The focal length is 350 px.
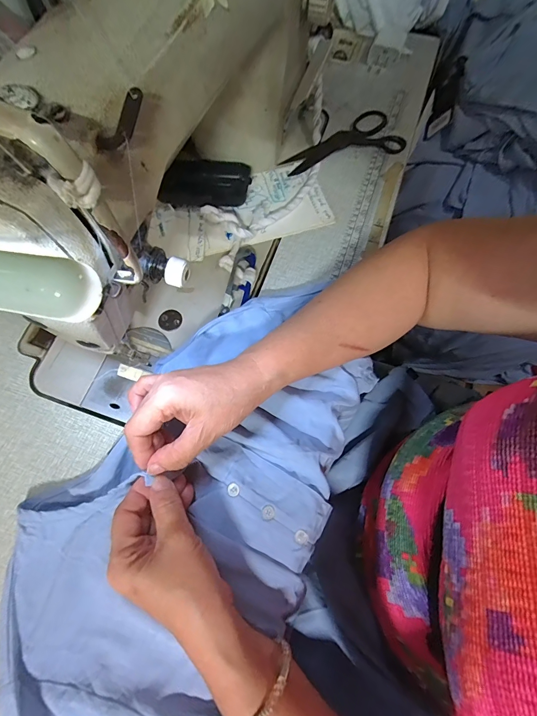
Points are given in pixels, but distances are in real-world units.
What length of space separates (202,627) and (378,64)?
0.700 meters

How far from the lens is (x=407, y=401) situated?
0.469 metres

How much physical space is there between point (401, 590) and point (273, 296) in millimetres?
297

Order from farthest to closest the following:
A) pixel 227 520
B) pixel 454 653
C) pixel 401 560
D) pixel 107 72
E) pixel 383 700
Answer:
pixel 383 700, pixel 401 560, pixel 227 520, pixel 454 653, pixel 107 72

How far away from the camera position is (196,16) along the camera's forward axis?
0.710 feet

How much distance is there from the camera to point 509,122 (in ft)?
1.565

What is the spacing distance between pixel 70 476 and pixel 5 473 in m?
0.059

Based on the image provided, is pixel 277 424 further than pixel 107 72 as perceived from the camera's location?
Yes

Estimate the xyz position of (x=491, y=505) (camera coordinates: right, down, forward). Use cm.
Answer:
(14.6, 9.7, 23.1)

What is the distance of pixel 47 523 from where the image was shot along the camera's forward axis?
269 millimetres

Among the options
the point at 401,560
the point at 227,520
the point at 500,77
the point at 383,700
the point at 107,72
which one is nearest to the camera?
the point at 107,72

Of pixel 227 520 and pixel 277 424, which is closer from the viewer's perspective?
pixel 227 520

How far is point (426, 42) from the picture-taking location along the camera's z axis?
590 millimetres

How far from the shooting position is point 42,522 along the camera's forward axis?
268 millimetres

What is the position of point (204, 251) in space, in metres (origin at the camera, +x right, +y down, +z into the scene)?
(-0.073, -0.119, 0.396)

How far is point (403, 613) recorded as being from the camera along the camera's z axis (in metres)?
0.308

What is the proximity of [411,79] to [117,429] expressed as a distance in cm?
62.9

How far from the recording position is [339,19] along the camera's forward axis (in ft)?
1.836

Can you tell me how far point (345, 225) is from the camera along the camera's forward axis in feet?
1.376

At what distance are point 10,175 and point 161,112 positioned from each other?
98mm

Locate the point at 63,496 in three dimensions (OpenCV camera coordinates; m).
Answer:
(-0.174, 0.118, 0.286)

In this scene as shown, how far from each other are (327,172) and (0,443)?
1.514 ft
